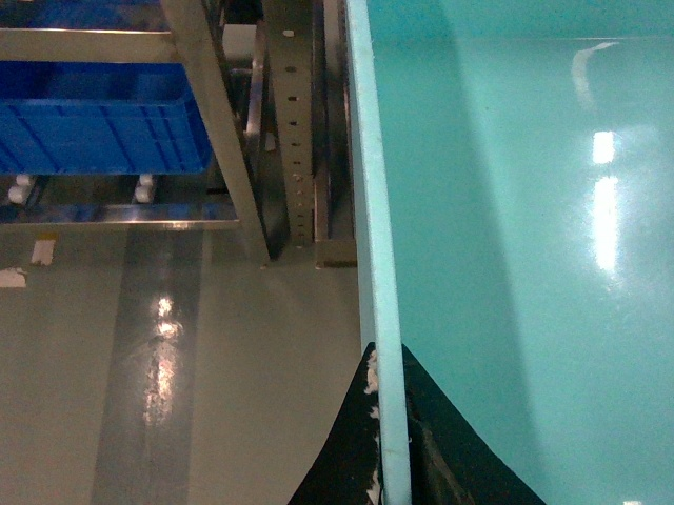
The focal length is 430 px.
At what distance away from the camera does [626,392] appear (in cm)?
16.6

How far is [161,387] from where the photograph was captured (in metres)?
0.886

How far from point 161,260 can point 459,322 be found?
3.232 ft

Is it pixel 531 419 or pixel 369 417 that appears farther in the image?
pixel 531 419

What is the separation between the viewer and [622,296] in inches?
6.58

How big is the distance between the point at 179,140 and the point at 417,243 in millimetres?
676

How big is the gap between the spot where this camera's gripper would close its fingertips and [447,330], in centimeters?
6.5

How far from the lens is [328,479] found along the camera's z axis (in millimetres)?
60

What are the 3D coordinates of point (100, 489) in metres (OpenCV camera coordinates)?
(-0.476, 0.447, 0.822)

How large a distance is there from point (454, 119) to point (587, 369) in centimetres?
11.5

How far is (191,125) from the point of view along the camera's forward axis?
71.3 cm

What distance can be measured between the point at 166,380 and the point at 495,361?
2.883 ft

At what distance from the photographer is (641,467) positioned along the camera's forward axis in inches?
6.19

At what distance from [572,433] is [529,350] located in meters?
0.037

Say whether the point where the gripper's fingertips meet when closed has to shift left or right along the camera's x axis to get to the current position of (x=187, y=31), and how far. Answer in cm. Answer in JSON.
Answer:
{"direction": "left", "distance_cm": 15.6}

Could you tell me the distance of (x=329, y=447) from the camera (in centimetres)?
6.5

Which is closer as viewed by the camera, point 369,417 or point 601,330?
point 369,417

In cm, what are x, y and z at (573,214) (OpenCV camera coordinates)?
(9.5, -2.0, 17.6)

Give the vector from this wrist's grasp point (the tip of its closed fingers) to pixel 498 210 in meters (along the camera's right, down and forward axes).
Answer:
(0.055, -0.044, 0.074)

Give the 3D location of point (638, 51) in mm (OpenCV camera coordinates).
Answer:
(141, -101, 202)

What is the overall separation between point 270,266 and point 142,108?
44.4 cm

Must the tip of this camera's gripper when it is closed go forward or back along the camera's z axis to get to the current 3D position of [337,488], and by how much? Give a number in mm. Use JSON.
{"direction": "back", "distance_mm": 41}

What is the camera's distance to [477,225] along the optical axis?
0.172m

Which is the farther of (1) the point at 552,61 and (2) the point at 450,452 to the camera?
(1) the point at 552,61

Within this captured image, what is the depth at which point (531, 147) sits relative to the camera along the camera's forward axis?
182 millimetres
